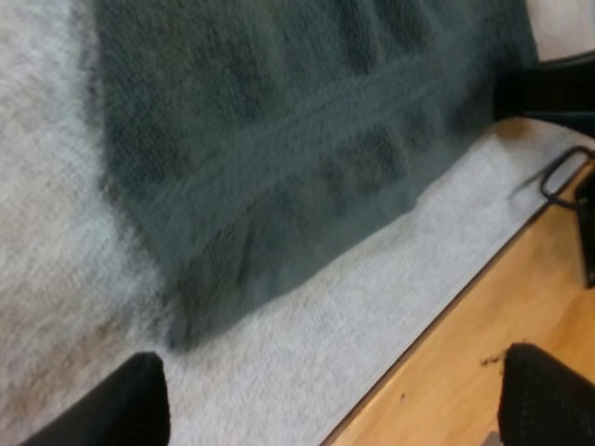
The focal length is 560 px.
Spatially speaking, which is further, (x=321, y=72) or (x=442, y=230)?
(x=442, y=230)

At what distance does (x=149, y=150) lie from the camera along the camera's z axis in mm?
191

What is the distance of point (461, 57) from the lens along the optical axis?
313 millimetres

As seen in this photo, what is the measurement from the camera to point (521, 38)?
34.5cm

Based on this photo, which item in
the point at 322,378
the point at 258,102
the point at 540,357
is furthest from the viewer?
the point at 322,378

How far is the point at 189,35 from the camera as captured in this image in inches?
7.88

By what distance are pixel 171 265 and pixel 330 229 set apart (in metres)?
0.080

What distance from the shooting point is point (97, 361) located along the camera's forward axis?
7.06 inches

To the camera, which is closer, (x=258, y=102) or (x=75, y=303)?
(x=75, y=303)

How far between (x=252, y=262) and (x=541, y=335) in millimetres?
273

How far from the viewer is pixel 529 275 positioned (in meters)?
0.394

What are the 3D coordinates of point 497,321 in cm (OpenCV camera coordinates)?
(12.0, 5.6, 36.3)

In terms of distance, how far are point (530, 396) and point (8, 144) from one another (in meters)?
0.148

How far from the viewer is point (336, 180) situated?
25.2 centimetres

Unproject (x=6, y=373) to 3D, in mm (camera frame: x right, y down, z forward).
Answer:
(-85, 39, 160)

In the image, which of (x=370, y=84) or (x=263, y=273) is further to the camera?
(x=370, y=84)

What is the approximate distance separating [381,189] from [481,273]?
0.366 ft

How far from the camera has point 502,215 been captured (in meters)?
0.366

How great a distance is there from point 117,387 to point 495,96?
0.306m

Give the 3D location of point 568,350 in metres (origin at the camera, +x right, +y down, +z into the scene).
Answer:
(0.200, 0.091, 0.442)

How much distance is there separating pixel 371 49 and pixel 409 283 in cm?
11.9

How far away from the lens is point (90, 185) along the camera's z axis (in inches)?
6.98

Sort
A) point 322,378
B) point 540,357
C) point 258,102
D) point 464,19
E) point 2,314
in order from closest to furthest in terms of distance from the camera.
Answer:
1. point 540,357
2. point 2,314
3. point 258,102
4. point 322,378
5. point 464,19
